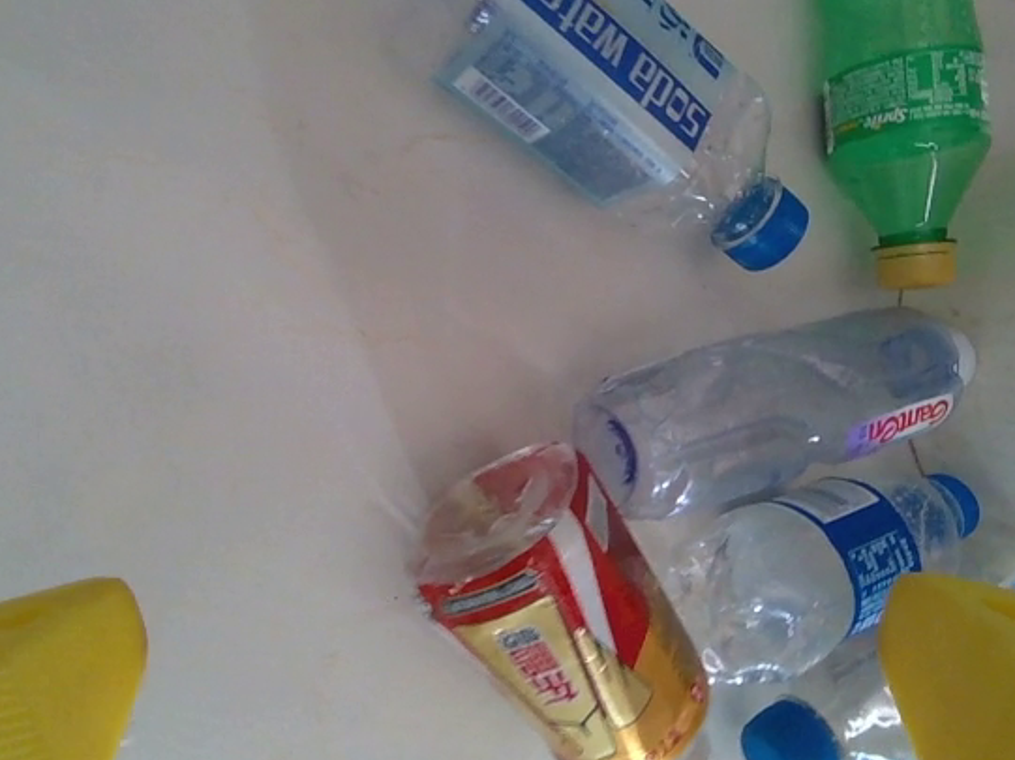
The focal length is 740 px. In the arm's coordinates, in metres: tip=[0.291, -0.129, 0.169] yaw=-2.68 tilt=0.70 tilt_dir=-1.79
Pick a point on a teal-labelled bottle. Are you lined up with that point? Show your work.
Teal-labelled bottle: at (901, 45)
Going straight down, the gripper lands at: (280, 487)
Gap right in the picture ≈ 0.228 m
Gap up in the picture ≈ 0.165 m
Picture right, in the arm's axes = (cos(yaw), sin(yaw)) = (cos(-2.68), sin(-2.68)) = (-0.895, -0.445)
Picture up, in the arm's axes = (-sin(yaw), cos(yaw)) = (0.445, -0.895)
Move = gap right × picture right + gap up × picture up = 0.228 × (-0.895, -0.445) + 0.165 × (0.445, -0.895) = (-0.131, -0.249) m
New position = tip + move = (0.291, -0.129) + (-0.131, -0.249) = (0.160, -0.378) m
Distance to move = √((-0.131)² + (-0.249)²) = 0.281 m
Lined up (within 0.02 m)? 0.281 ≥ 0.02, so no
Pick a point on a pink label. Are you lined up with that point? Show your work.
Pink label: at (910, 421)
Going straight down, the gripper lands at: (280, 487)
Gap right in the picture ≈ 0.225 m
Gap up in the picture ≈ 0.017 m
Picture right, in the arm's axes = (cos(yaw), sin(yaw)) = (cos(-2.68), sin(-2.68)) = (-0.895, -0.445)
Picture up, in the arm's axes = (-sin(yaw), cos(yaw)) = (0.445, -0.895)
Move = gap right × picture right + gap up × picture up = 0.225 × (-0.895, -0.445) + 0.017 × (0.445, -0.895) = (-0.194, -0.115) m
New position = tip + move = (0.291, -0.129) + (-0.194, -0.115) = (0.097, -0.244) m
Distance to move = √((-0.194)² + (-0.115)²) = 0.226 m
Lined up (within 0.02 m)? 0.226 ≥ 0.02, so no
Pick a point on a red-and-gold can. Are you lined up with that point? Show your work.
Red-and-gold can: at (535, 575)
Going straight down, the gripper lands at: (280, 487)
Gap right in the picture ≈ 0.054 m
Gap up in the picture ≈ -0.019 m
Picture right, in the arm's axes = (cos(yaw), sin(yaw)) = (cos(-2.68), sin(-2.68)) = (-0.895, -0.445)
Picture up, in the arm's axes = (-sin(yaw), cos(yaw)) = (0.445, -0.895)
Move = gap right × picture right + gap up × picture up = 0.054 × (-0.895, -0.445) + (-0.019) × (0.445, -0.895) = (-0.057, -0.007) m
New position = tip + move = (0.291, -0.129) + (-0.057, -0.007) = (0.234, -0.136) m
Distance to move = √((-0.057)² + (-0.007)²) = 0.057 m
Lined up (within 0.02 m)? 0.057 ≥ 0.02, so no
